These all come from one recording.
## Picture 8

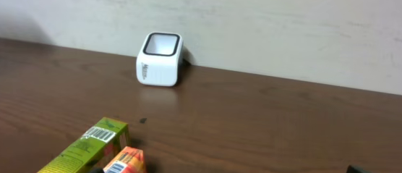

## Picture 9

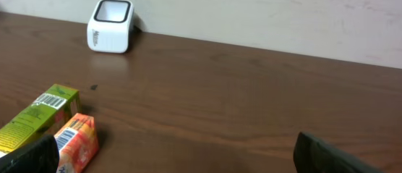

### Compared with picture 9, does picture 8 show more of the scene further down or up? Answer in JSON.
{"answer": "up"}

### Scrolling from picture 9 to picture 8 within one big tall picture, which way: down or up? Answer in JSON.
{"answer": "up"}

